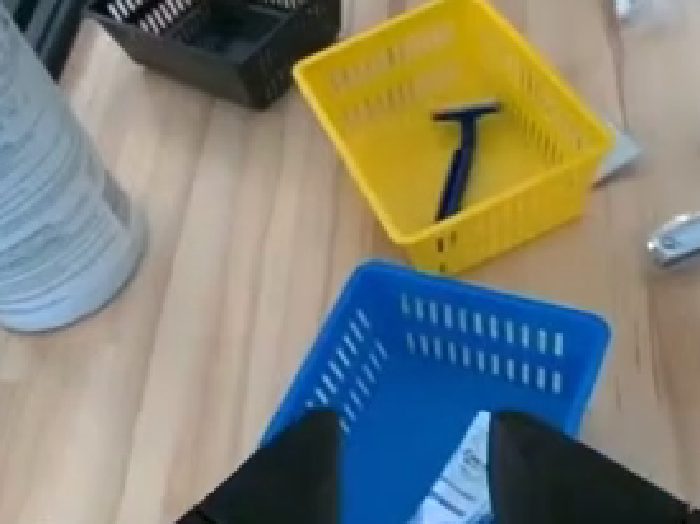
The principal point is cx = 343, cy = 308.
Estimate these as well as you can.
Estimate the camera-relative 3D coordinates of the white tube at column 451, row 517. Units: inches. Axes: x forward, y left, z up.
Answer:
(13.0, -1.7, -3.3)
